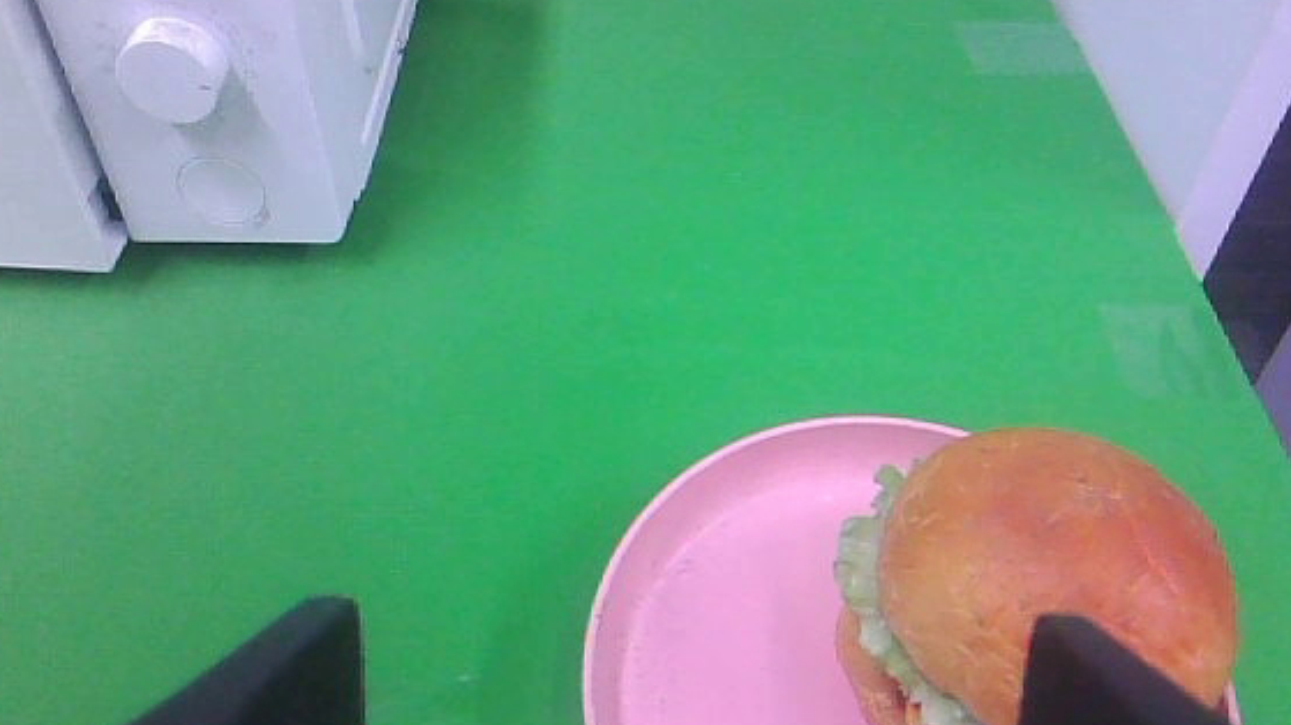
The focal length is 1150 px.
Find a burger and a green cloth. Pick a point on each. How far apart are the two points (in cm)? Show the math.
Burger: at (1015, 525), depth ≈ 31.4 cm
Green cloth: at (754, 151), depth ≈ 57.2 cm
Offset across the image ≈ 16.5 cm
Depth offset = 57.2 - 31.4 = 25.8 cm
Straight-line distance = √(offset across the image² + depth offset²) = √(16.5² + 25.8²) = 30.6 cm
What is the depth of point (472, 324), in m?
0.484
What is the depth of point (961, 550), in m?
0.315
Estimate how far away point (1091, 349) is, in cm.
48.4
